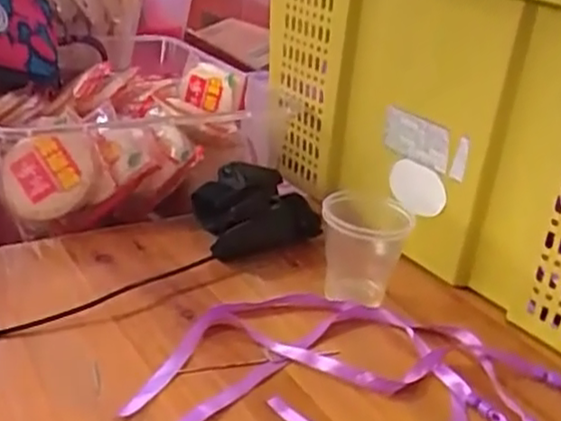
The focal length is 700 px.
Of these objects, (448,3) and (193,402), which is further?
(448,3)

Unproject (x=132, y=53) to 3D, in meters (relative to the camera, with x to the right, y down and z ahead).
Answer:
(-0.200, -0.211, 0.937)

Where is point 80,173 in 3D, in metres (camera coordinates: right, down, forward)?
(-0.175, -0.033, 0.606)

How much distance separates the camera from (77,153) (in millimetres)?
604

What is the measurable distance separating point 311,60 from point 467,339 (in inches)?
12.71

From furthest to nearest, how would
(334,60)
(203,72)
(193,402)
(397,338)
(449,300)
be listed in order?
(203,72) > (334,60) > (449,300) > (397,338) > (193,402)

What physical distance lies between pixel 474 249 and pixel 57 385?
0.35 metres

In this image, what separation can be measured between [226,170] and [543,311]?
0.30 metres

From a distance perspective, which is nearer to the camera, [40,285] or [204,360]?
[204,360]

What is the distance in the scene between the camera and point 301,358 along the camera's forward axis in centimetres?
47.2

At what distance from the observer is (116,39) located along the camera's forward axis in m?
0.90

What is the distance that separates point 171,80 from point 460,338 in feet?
1.51

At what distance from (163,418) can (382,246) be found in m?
0.23

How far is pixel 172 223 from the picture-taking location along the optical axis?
2.088ft

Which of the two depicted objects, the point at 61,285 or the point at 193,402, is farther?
the point at 61,285

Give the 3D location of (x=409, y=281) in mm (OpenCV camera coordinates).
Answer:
(103, 57, 564)

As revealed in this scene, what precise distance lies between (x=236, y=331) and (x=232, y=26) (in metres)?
1.71

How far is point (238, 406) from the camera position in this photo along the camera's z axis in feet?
1.39

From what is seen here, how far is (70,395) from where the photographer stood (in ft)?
1.36

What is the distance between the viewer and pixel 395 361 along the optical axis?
1.670ft

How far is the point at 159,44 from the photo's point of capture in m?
0.94

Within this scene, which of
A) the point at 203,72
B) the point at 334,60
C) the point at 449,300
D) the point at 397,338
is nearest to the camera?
the point at 397,338

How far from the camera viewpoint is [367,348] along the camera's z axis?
0.51m
